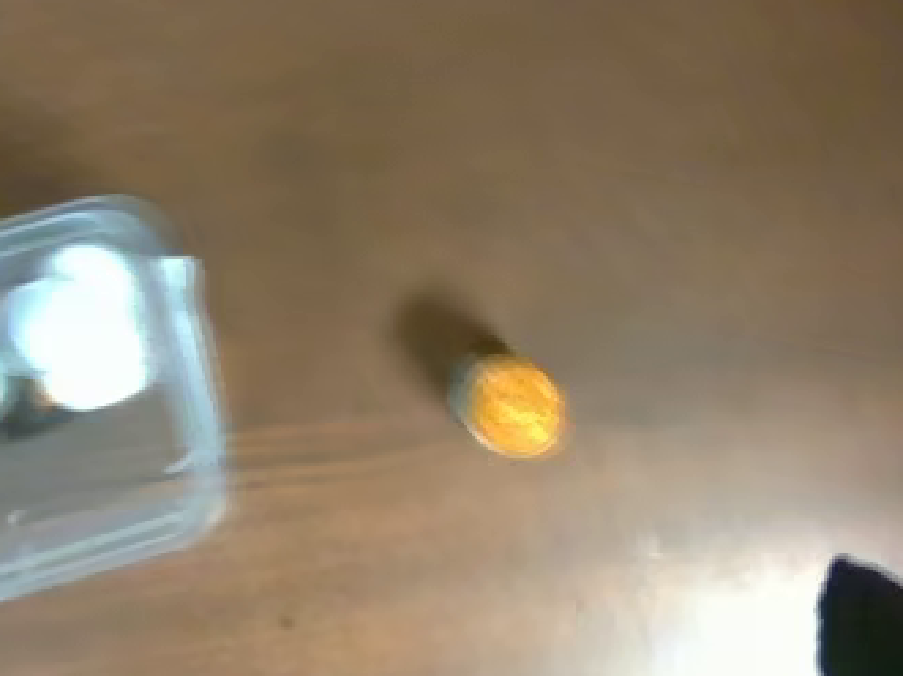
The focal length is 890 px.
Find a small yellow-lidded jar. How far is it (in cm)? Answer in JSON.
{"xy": [506, 396], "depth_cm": 36.9}
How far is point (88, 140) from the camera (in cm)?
42.1
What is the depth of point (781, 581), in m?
0.421
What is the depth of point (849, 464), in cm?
42.2
